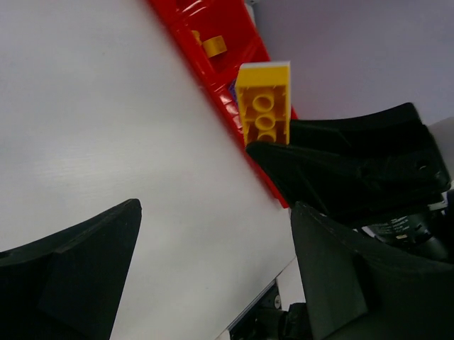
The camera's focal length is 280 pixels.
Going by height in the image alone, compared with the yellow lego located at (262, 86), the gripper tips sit lower.
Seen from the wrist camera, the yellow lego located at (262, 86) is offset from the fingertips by 2.9 cm right.
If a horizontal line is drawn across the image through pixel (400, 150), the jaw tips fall below it.
